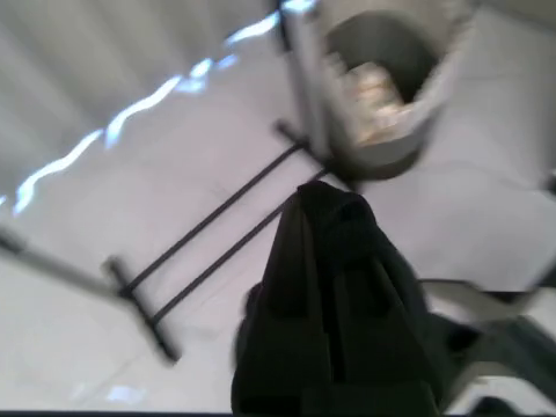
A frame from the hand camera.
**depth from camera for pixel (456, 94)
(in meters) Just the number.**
1.249

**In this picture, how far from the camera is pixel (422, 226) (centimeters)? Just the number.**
106.8

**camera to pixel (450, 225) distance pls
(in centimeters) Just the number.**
105.5

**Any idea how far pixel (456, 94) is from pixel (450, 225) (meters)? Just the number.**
0.485

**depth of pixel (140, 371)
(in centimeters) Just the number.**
103.0

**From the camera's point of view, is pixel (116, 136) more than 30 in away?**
Yes

